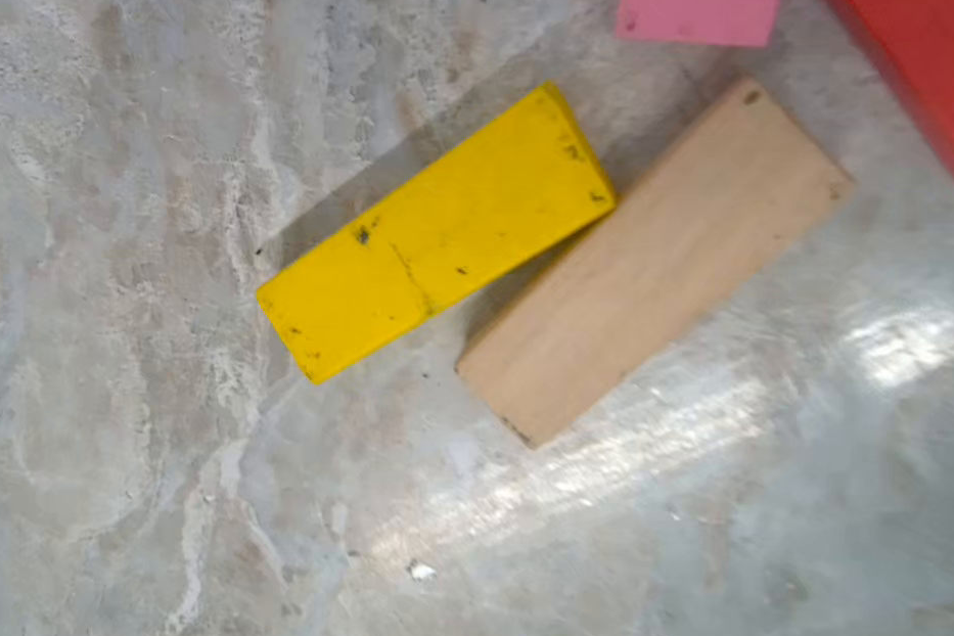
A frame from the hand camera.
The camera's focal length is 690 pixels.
Measured end to end, the yellow block at pixel (438, 235) is approximately 93 mm.
The width of the bare-wood block at pixel (654, 261) is 31 mm.
At its longest, the bare-wood block at pixel (654, 261) measures roughly 90 mm.
Seen from the camera, the bare-wood block at pixel (654, 261) lies at a depth of 155 mm.
